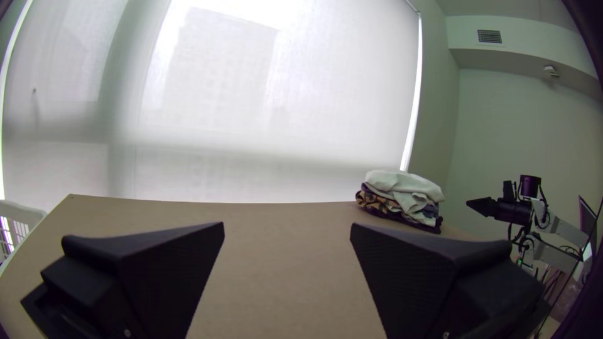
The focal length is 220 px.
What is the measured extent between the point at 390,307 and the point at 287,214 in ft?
1.689

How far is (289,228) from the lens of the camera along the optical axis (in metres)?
0.491

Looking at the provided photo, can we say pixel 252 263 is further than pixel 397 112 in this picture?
No

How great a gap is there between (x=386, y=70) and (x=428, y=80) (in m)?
0.481

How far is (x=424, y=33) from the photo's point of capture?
980mm

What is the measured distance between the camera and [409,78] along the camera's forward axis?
1.000m

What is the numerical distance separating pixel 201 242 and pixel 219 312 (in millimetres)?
192

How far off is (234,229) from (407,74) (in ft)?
3.822

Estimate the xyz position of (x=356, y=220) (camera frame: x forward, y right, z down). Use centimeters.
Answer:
(60.8, 20.7, 13.9)

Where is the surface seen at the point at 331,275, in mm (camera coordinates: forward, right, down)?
(323, 75, 168)

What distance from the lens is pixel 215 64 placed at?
53.5 cm

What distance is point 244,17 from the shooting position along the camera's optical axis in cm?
52.5

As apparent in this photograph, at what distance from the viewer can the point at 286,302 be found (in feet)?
0.817

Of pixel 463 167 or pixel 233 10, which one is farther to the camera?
pixel 463 167

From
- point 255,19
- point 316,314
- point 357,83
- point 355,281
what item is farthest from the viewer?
point 357,83

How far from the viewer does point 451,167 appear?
1590 millimetres

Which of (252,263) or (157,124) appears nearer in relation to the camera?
(252,263)

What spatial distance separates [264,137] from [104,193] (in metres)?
0.528

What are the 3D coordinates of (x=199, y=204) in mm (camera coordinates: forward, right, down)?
(524, -224, 79)

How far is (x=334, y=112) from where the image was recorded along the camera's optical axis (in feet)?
2.581

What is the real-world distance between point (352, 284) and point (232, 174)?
1.557ft

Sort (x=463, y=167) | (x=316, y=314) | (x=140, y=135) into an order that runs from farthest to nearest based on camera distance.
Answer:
(x=463, y=167), (x=140, y=135), (x=316, y=314)

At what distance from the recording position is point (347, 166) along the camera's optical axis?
2.942 ft
